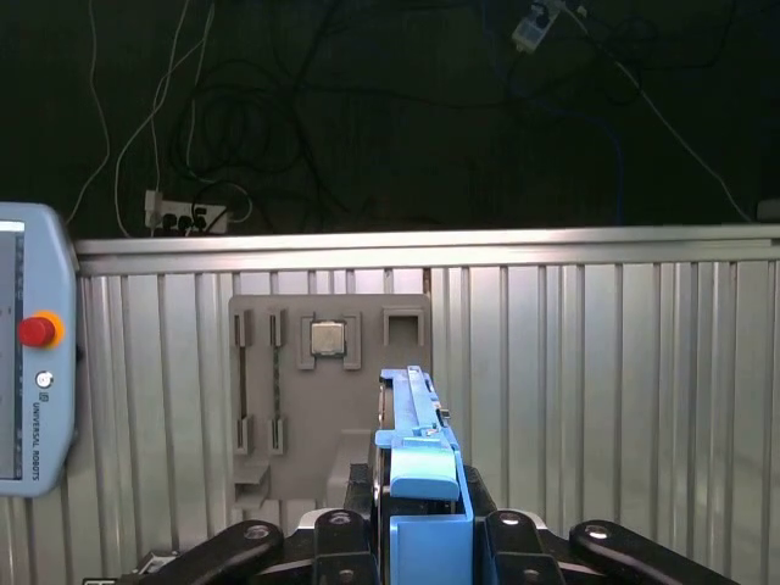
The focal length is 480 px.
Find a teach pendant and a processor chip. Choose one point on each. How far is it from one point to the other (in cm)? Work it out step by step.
Teach pendant: at (31, 365), depth ≈ 47.5 cm
Processor chip: at (326, 338), depth ≈ 48.7 cm
Offset across the image ≈ 29.5 cm
Depth offset = 48.7 - 47.5 = 1.2 cm
Straight-line distance = √(offset across the image² + depth offset²) = √(29.5² + 1.2²) = 29.5 cm
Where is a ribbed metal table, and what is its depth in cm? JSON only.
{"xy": [608, 389], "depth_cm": 50.8}
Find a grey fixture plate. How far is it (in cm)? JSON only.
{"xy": [262, 365], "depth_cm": 49.5}
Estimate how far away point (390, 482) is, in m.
0.120
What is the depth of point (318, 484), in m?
0.507
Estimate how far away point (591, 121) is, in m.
1.315
